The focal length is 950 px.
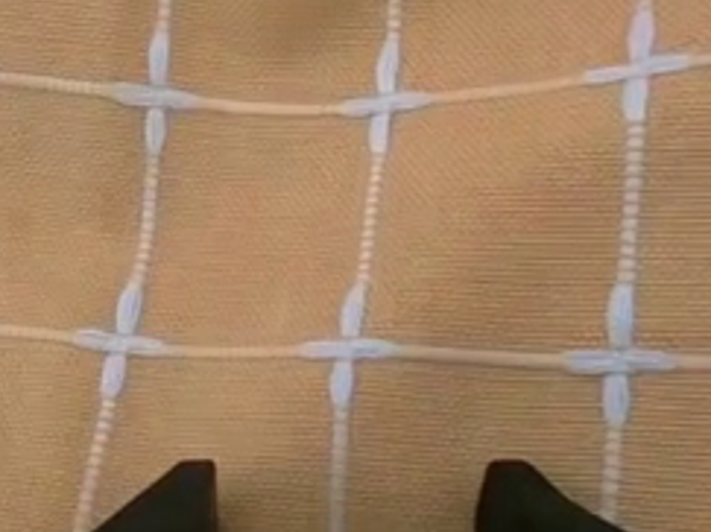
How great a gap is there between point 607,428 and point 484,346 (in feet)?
0.06

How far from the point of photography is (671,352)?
4.36 inches

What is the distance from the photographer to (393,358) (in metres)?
0.11

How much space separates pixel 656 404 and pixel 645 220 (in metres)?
0.02

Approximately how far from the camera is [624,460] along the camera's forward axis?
10.9 cm

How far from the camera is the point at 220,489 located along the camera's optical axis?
114 millimetres

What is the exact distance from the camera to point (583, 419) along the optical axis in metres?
0.11

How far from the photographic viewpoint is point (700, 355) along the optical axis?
0.362 feet

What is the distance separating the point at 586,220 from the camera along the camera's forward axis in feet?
0.38

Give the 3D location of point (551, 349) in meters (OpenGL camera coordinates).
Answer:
(0.023, -0.010, -0.113)

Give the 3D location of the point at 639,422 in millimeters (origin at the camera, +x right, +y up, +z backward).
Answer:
(32, -18, -110)

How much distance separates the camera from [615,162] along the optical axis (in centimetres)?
11.7

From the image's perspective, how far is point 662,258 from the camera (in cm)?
11.4

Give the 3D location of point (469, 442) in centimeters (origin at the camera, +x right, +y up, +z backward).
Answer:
(1.3, -2.1, -11.2)
